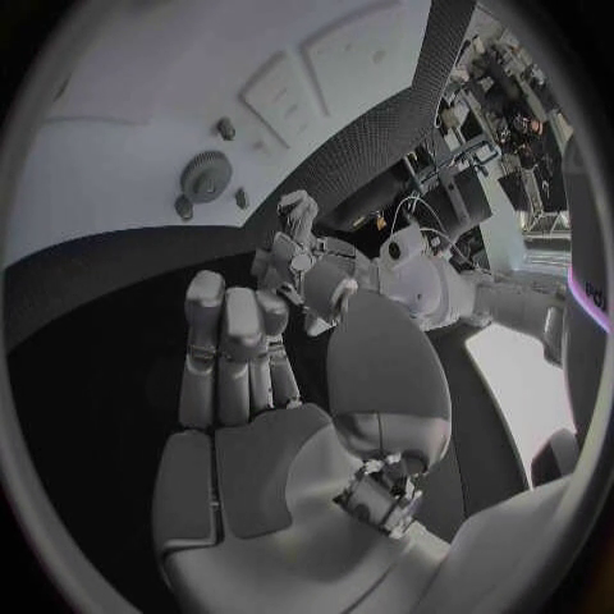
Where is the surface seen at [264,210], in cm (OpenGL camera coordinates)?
(-8.0, 16.2, -33.9)

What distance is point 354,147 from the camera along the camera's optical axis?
29.7 centimetres

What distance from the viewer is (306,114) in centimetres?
15.8

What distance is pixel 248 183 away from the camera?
22.9 cm

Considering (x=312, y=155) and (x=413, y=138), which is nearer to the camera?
(x=312, y=155)

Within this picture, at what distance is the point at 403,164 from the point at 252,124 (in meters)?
1.225

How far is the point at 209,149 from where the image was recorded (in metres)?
0.134

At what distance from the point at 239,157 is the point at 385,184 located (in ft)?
4.216

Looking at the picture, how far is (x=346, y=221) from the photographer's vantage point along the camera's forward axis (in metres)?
1.450

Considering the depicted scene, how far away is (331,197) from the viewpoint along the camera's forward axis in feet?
1.706

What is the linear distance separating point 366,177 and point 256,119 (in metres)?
0.491

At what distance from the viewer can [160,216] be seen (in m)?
0.158

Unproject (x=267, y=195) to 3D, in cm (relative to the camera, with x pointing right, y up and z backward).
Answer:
(-6.3, 16.6, -29.4)

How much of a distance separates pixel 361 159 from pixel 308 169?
173 millimetres

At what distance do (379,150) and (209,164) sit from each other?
0.421 metres

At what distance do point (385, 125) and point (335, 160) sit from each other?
0.421 ft

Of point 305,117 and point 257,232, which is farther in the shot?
point 257,232

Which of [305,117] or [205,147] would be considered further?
[305,117]

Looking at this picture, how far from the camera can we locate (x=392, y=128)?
27.4 centimetres

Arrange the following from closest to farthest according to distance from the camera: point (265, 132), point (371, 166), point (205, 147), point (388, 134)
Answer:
1. point (205, 147)
2. point (265, 132)
3. point (388, 134)
4. point (371, 166)

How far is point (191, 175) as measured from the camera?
136mm

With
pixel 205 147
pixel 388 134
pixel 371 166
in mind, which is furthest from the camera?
pixel 371 166

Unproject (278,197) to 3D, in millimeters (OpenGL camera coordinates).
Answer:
(-49, 179, -328)
